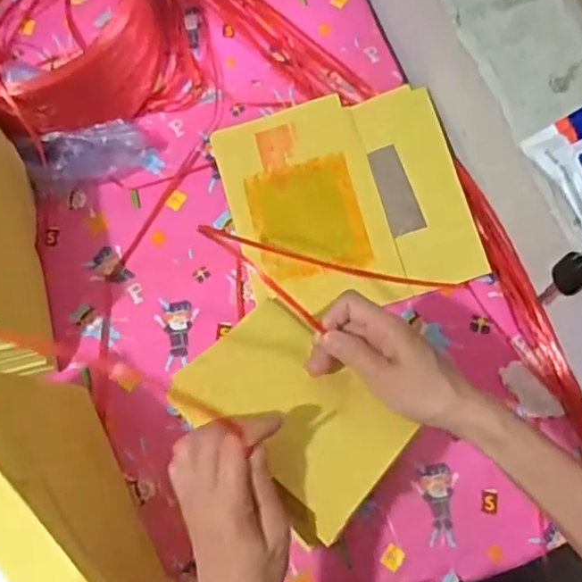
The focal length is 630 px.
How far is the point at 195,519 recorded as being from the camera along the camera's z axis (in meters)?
0.419

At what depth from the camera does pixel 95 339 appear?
670 mm

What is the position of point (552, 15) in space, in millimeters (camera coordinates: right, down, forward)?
(253, -267, 605)

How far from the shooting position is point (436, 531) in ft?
1.962

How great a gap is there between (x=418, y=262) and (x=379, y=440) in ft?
0.808

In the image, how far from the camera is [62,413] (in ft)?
1.897

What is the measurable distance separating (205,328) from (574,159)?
39.0cm

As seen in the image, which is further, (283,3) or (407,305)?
(283,3)

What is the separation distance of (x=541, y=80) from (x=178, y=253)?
0.408 metres

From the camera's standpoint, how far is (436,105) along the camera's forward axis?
715 millimetres

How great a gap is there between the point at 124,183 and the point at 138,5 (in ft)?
0.631

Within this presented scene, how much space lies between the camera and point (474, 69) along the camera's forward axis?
0.609 meters

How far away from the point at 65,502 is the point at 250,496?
0.181 metres

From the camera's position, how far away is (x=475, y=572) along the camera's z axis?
588 millimetres

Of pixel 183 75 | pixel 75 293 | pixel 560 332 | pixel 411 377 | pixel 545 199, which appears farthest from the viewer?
pixel 183 75

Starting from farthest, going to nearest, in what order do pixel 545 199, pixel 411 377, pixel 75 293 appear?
pixel 75 293 → pixel 545 199 → pixel 411 377

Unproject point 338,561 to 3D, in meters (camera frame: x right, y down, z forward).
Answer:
(0.045, 0.256, 0.597)

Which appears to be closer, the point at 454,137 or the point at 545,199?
the point at 545,199

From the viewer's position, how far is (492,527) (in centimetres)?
59.7

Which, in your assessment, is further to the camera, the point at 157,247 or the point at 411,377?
the point at 157,247

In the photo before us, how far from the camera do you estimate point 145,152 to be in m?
0.728

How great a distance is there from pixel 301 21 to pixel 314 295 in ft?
1.177

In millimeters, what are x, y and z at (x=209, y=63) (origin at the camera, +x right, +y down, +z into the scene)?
(-99, -274, 761)
